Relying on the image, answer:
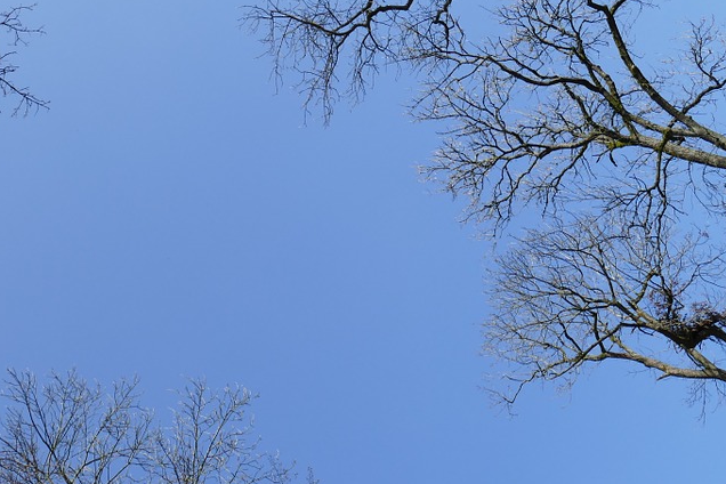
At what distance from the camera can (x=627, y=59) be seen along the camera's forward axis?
8.34m

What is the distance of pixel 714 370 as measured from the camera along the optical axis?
33.1ft

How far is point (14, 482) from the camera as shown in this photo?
11.1 meters

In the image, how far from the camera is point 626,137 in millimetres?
8860

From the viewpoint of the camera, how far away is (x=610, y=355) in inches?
422

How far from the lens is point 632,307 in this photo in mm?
10511

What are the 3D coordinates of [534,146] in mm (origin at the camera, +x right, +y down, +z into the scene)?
(1799, -1021, 9257)

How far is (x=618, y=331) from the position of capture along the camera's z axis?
10715 millimetres

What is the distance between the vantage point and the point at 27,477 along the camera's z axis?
11202 millimetres

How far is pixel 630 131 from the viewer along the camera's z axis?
29.0ft

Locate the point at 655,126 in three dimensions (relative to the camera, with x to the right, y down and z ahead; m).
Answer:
(2.81, -1.13, 8.50)
